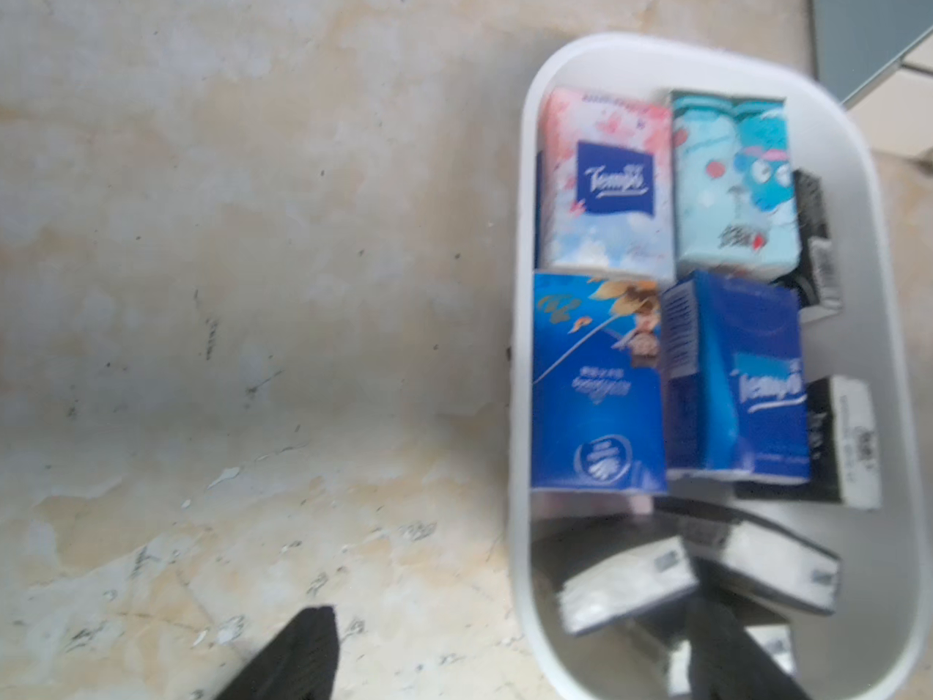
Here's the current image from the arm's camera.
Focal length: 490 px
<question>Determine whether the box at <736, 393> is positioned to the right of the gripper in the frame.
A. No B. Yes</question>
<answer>B</answer>
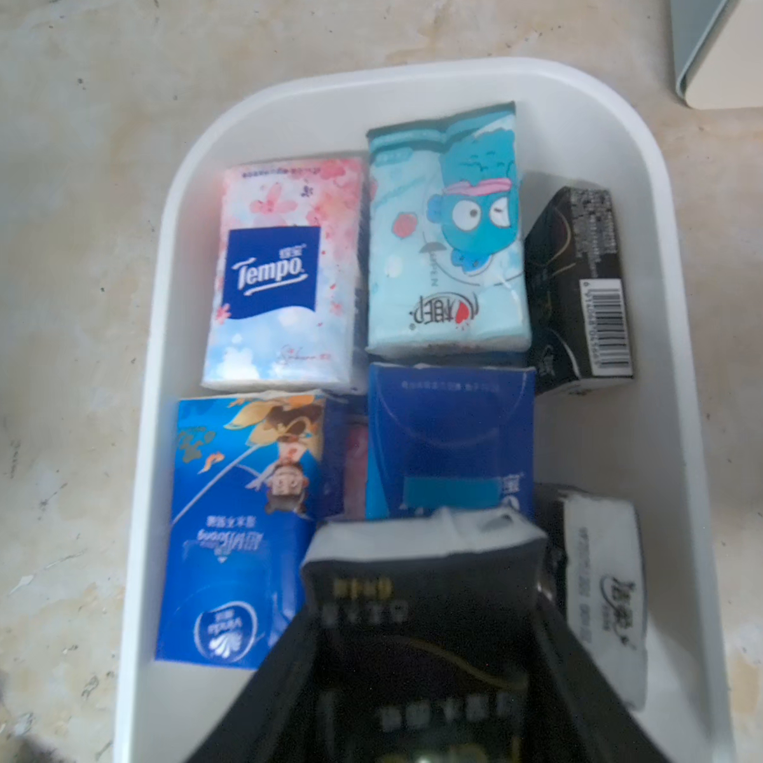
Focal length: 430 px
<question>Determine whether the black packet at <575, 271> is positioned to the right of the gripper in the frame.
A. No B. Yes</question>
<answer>B</answer>
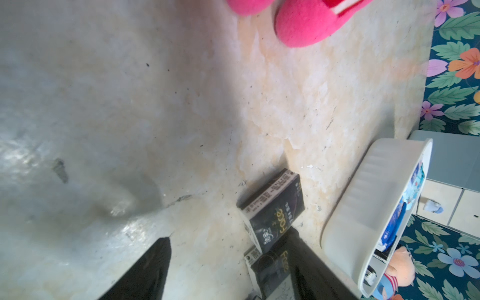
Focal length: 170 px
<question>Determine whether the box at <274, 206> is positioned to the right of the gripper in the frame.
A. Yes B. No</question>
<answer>A</answer>
